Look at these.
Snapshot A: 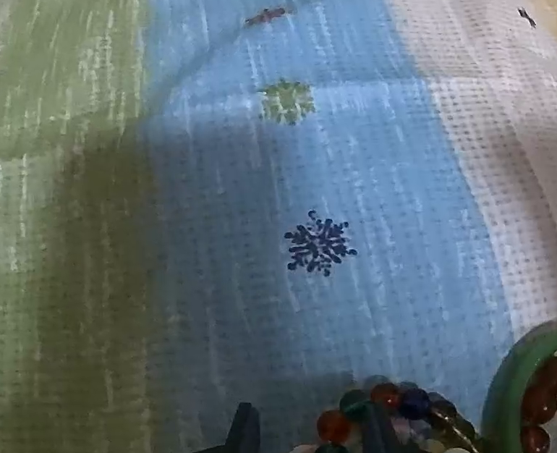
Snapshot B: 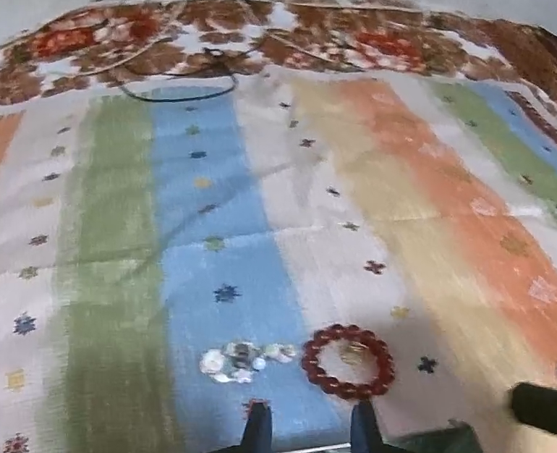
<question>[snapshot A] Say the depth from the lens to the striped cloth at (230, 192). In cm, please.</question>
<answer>15.2 centimeters.</answer>
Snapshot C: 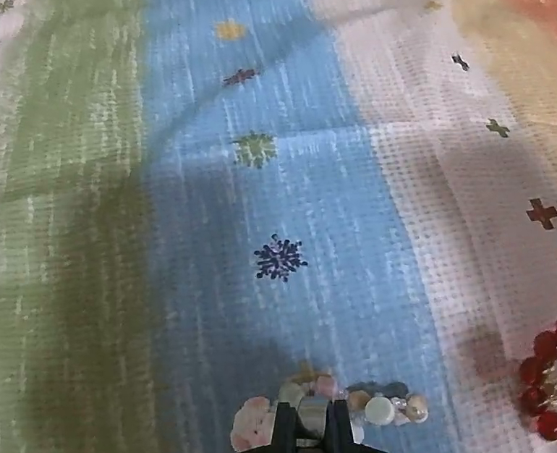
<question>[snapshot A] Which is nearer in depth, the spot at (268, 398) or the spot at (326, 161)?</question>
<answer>The spot at (268, 398).</answer>
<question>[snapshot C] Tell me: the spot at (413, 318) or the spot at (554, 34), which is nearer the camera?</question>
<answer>The spot at (413, 318).</answer>
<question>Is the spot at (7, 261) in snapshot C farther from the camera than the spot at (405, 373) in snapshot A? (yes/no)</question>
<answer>Yes.</answer>
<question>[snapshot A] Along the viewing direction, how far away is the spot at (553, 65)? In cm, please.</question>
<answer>18.6 centimeters.</answer>
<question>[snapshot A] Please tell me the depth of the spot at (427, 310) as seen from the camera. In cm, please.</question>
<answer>13.3 centimeters.</answer>
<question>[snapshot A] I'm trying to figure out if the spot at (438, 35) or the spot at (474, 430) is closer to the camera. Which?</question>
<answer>The spot at (474, 430).</answer>
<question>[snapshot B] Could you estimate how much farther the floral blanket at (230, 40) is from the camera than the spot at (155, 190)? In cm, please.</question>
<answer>34.7 centimeters.</answer>
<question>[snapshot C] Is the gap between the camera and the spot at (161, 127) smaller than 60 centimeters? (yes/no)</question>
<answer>Yes.</answer>
